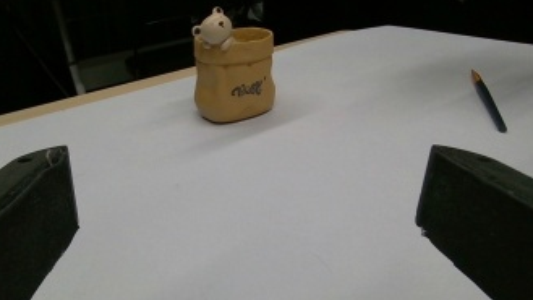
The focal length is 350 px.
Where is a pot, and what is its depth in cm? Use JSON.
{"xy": [232, 77], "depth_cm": 32.8}
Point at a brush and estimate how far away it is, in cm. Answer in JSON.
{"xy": [488, 99], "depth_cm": 33.9}
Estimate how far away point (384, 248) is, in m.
0.199
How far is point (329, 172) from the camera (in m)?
0.267
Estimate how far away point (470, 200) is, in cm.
7.8
